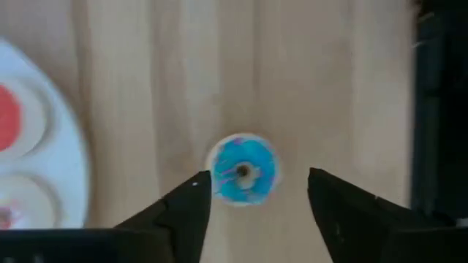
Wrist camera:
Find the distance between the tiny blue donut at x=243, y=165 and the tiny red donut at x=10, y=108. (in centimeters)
14.7 cm.
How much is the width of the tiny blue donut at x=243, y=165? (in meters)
0.049 m.
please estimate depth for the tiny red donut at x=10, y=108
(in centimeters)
14.3 cm.
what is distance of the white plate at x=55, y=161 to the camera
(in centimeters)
15.0 cm.
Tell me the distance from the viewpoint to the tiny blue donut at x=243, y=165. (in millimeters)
157 mm.
